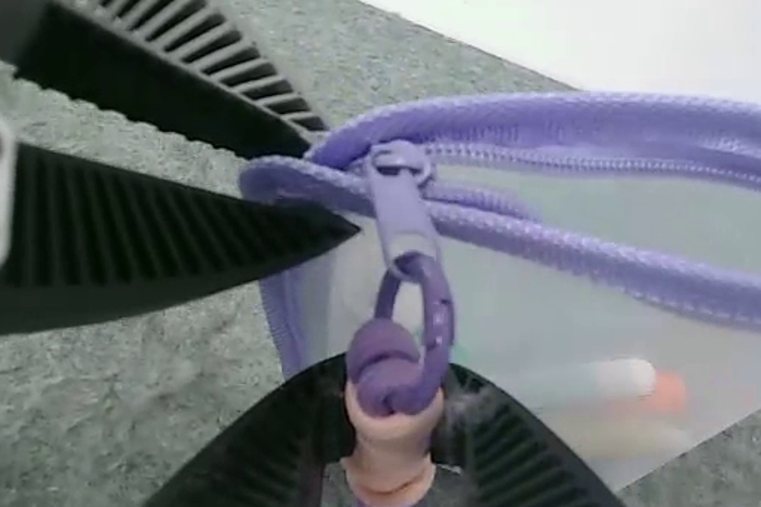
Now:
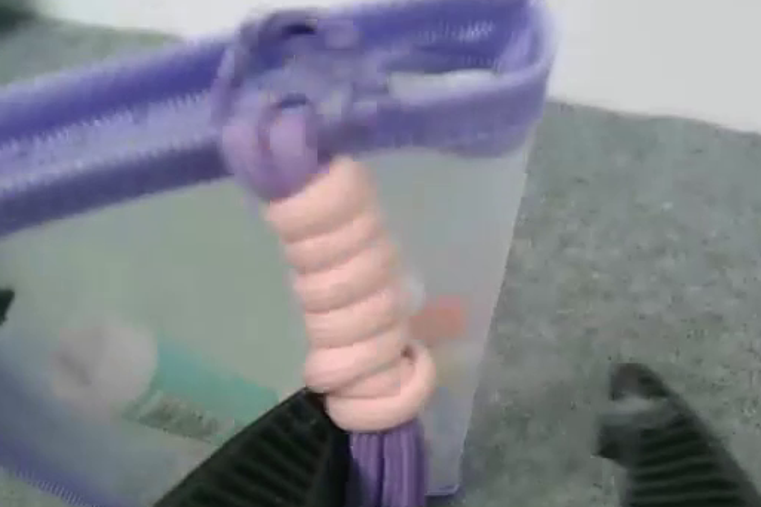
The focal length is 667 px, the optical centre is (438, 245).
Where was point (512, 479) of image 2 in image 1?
hidden
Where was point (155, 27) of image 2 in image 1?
out of view
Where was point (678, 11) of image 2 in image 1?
out of view
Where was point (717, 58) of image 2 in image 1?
out of view
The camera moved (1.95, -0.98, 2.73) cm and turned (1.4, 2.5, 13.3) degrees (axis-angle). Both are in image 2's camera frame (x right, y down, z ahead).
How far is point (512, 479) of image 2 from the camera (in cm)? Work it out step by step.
Match in image 1: hidden, so can't triangulate
Depth ≈ 28.0 cm
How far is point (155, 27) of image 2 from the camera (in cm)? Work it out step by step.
Match in image 1: out of view, so can't triangulate
Depth ≈ 53.6 cm
